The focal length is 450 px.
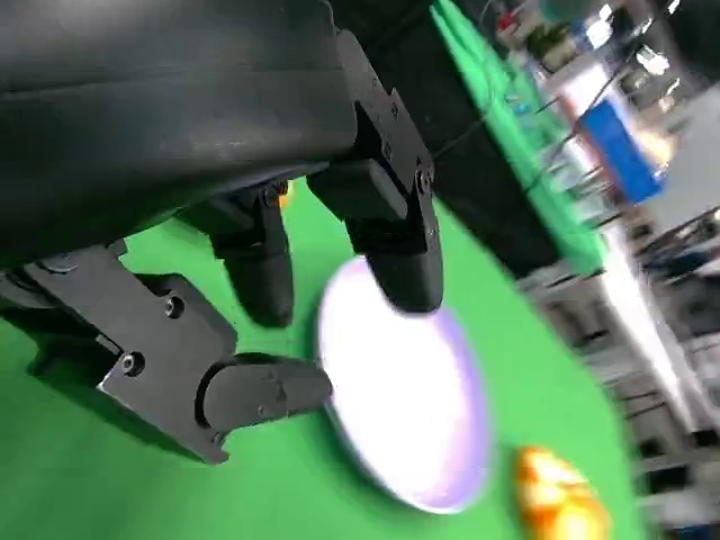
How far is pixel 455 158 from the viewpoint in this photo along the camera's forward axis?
87.9cm

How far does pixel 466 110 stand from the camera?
818 millimetres

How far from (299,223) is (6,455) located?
24.1 centimetres

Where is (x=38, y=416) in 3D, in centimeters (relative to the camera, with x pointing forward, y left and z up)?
(17.0, 12.7, -5.7)

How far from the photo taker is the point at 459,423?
0.373 m

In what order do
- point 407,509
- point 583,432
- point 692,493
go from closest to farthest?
point 407,509 < point 583,432 < point 692,493

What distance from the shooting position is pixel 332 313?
31.2 centimetres

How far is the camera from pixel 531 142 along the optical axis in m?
0.875

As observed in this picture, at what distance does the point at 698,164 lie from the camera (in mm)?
1185

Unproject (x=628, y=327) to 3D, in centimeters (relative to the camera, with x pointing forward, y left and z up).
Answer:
(101.1, -60.3, -13.0)

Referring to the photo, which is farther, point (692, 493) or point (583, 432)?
point (692, 493)

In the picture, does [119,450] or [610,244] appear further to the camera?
[610,244]

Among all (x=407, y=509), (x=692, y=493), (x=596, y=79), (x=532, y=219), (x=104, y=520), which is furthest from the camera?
(x=692, y=493)

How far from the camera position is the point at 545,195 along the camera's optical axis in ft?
2.865

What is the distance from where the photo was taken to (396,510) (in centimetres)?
28.7

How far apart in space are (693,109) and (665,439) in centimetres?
176.0

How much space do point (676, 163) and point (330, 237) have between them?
4.196 ft

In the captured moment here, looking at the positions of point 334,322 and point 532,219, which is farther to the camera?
point 532,219

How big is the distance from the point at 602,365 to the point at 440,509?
3.552 feet

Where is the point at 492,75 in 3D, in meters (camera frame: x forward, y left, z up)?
(0.858, -0.245, 0.383)

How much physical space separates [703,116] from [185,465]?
1.618 m

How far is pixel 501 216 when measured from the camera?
93.0 cm

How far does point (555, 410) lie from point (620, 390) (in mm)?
2304
